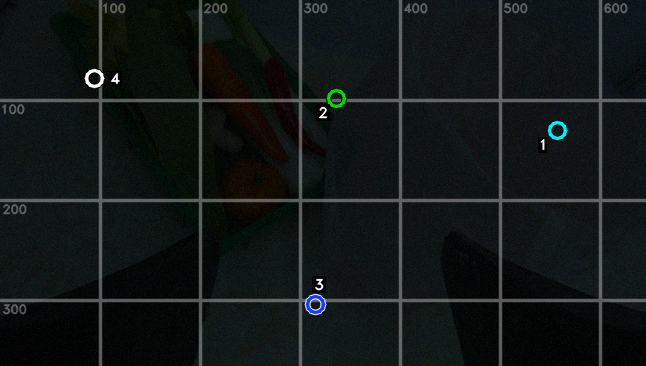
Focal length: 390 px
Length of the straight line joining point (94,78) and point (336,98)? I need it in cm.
35.3 cm
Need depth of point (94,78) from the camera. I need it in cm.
44.0 cm
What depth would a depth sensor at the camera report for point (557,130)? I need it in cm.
35.5 cm
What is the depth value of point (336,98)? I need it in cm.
65.0 cm
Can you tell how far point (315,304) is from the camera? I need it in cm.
44.9 cm
